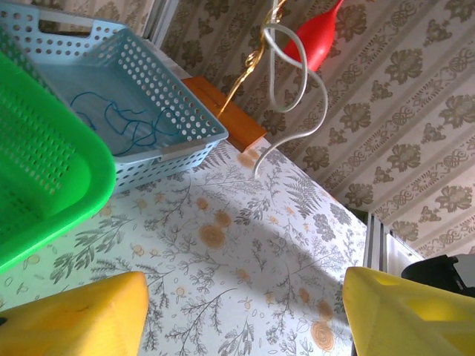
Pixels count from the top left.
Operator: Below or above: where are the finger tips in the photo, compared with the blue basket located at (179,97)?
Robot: Below
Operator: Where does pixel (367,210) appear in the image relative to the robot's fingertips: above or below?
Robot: Above
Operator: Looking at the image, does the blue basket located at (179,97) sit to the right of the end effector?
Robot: No
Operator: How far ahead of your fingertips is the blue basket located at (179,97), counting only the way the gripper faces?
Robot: 424 millimetres
